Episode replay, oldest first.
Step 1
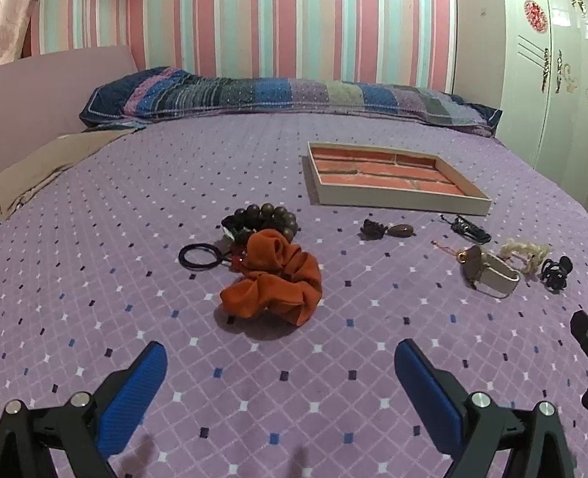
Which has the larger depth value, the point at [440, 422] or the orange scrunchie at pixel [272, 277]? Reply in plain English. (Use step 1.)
That would be the orange scrunchie at pixel [272, 277].
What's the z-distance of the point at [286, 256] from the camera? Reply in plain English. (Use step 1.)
Maybe 25.0 centimetres.
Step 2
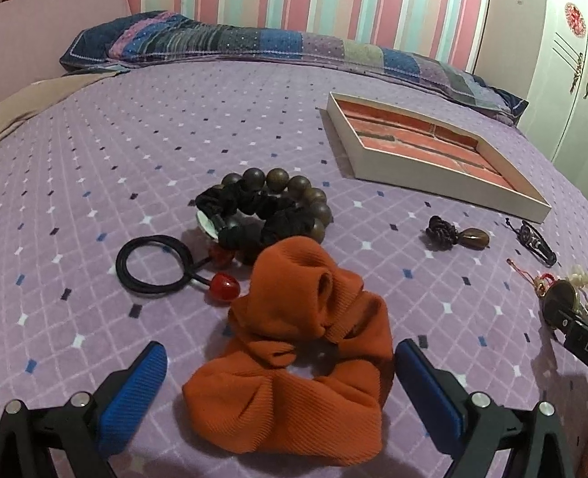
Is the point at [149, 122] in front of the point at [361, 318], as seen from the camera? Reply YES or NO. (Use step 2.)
NO
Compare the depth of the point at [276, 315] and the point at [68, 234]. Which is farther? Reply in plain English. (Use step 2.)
The point at [68, 234] is more distant.
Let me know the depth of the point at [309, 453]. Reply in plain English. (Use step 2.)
Close to 6.4 centimetres.
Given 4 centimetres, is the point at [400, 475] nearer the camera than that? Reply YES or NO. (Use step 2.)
NO
